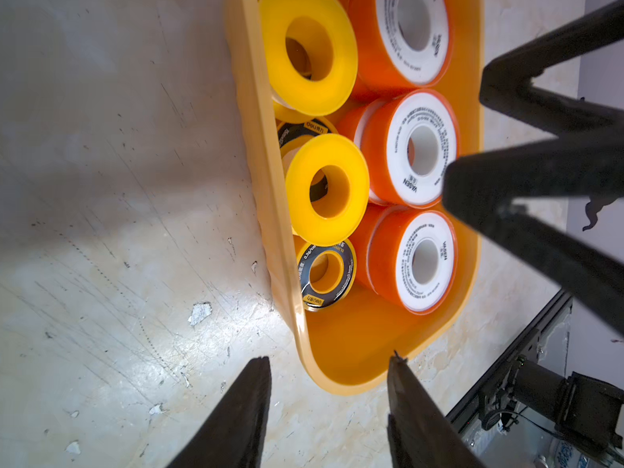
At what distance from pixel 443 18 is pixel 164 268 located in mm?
218

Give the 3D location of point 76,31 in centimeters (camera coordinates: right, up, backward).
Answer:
(-10.1, 8.1, -11.5)

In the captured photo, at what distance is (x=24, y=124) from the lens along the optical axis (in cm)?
11.3

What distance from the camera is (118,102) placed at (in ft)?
0.415

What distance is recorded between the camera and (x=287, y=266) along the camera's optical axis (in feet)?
0.376

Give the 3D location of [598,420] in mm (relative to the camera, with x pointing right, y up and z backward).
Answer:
(346, -210, -314)

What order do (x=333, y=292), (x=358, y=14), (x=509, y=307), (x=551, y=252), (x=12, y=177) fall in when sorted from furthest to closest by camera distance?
(x=509, y=307) → (x=333, y=292) → (x=358, y=14) → (x=12, y=177) → (x=551, y=252)

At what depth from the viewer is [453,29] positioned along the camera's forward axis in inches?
6.49

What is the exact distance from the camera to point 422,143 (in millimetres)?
178

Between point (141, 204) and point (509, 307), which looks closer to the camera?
point (141, 204)

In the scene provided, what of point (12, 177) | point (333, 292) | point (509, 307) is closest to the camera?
point (12, 177)

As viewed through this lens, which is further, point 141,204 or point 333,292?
point 333,292

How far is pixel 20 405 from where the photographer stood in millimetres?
128

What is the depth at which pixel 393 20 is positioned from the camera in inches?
5.51

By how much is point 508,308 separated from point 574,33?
423 mm

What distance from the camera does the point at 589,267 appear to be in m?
0.059

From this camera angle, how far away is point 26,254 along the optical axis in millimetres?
120

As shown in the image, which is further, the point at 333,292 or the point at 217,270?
the point at 333,292

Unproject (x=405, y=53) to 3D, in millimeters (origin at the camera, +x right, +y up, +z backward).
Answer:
(54, 97, -147)

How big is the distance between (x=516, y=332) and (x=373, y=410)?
0.327 m

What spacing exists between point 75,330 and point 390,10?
22.0cm

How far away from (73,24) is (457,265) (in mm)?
258

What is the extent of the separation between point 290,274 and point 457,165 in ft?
0.245
